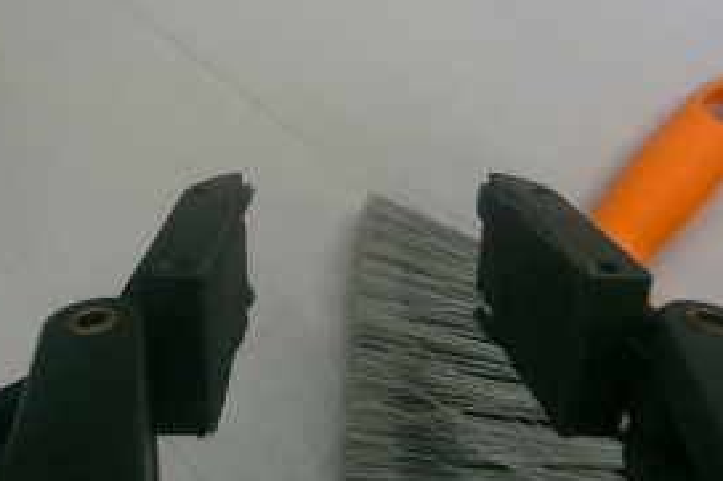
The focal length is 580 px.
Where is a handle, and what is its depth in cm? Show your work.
Position in the image: (687, 160)
Edges: (655, 132), (719, 187)
Size in pixels = √((719 - 655)² + (187 - 132)²) = 84 px
Actual size ≈ 2.6 cm
Depth = focal length × actual size / size in pixels = 580 × 2.6 / 84 = 18.0 cm
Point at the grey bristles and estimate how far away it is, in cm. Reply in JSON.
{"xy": [429, 336], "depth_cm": 15.6}
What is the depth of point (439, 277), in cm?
16.7
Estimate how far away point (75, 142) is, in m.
0.198
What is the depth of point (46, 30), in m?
0.234
